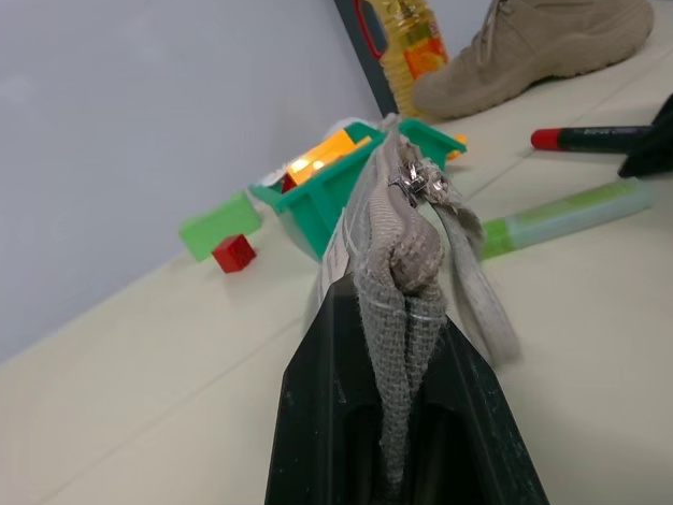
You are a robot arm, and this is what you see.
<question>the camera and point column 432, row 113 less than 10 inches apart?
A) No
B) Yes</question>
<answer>A</answer>
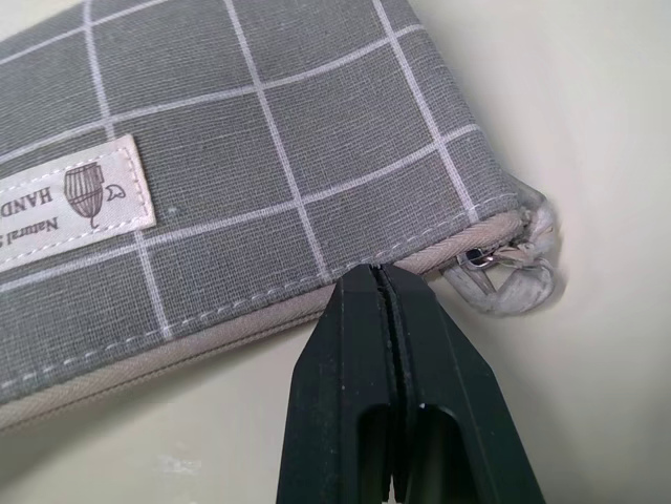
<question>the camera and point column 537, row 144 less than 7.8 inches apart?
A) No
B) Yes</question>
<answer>B</answer>
